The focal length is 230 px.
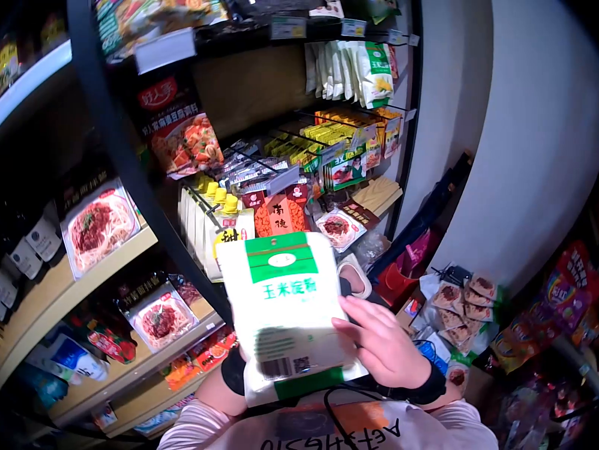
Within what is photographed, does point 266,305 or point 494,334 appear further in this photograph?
point 494,334

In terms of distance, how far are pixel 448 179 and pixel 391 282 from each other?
23.07 inches

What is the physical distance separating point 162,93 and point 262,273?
0.38 m

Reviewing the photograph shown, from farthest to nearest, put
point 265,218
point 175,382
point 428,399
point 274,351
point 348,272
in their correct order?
point 348,272 → point 175,382 → point 265,218 → point 428,399 → point 274,351

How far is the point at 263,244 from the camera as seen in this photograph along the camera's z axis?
0.29m

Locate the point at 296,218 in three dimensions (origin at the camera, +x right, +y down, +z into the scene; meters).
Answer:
(-0.006, -0.015, 0.517)

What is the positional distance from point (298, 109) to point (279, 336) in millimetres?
711

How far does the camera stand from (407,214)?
3.932 feet

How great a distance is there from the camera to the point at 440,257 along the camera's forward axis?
2.852 ft

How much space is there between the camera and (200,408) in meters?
0.25

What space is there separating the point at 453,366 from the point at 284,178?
2.909 feet

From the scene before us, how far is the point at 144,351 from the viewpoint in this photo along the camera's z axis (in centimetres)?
40.3

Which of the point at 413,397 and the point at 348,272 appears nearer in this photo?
the point at 413,397

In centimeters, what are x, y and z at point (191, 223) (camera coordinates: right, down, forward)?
(-23.8, -0.5, 47.2)

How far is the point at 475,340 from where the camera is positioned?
1.951 ft

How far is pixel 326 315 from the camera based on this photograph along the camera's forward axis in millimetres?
256

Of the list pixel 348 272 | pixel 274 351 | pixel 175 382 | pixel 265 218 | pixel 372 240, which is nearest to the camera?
pixel 274 351

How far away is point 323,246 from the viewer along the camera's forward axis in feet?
1.02

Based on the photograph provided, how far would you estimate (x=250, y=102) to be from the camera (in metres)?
0.63

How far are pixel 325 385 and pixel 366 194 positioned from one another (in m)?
0.82

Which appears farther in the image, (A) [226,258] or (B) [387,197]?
(B) [387,197]

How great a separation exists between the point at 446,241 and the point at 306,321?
85.3 centimetres

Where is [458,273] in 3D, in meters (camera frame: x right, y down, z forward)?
(0.674, 0.199, 0.790)
